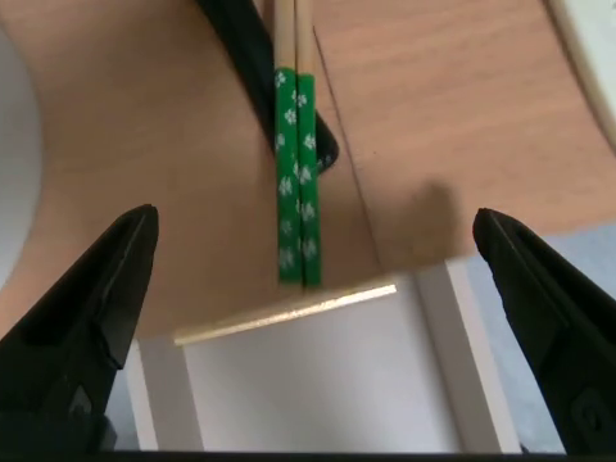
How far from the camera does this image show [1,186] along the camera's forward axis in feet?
0.472

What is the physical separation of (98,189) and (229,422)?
0.452m

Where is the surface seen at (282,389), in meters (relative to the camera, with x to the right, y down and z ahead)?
(-0.033, 0.207, 0.548)

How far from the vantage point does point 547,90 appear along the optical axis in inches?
7.04

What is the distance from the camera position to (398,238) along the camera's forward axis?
0.564 ft

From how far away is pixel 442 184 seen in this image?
0.175 meters

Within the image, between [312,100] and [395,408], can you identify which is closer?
[312,100]

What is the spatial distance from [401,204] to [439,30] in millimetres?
80

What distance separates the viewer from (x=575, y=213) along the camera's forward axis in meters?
0.177

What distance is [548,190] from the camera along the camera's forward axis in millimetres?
176

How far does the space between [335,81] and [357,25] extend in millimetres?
30

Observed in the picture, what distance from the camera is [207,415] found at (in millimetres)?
531

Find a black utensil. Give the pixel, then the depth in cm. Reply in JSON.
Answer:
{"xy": [263, 89], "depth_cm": 16.7}

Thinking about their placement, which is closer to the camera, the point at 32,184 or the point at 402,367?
the point at 32,184

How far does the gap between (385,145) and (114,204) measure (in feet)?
0.378

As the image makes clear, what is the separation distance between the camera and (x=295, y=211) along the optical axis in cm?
15.6

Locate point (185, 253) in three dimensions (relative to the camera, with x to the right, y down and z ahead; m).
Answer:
(-0.050, 0.009, 0.169)
